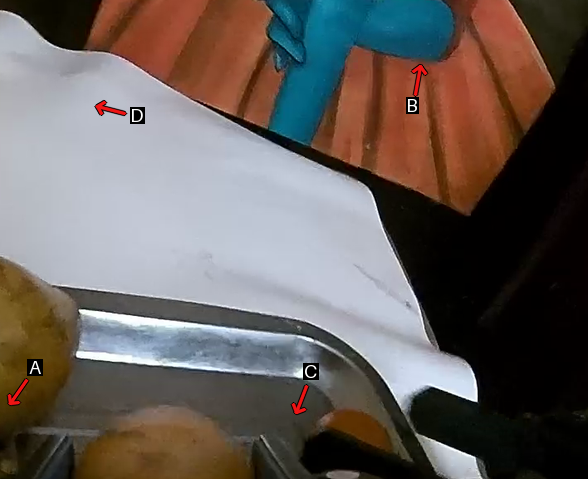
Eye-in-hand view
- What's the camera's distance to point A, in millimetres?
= 135
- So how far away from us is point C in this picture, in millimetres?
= 233
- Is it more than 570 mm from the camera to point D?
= no
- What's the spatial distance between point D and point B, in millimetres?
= 504
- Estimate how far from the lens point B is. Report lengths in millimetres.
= 768
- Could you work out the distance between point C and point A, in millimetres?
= 123
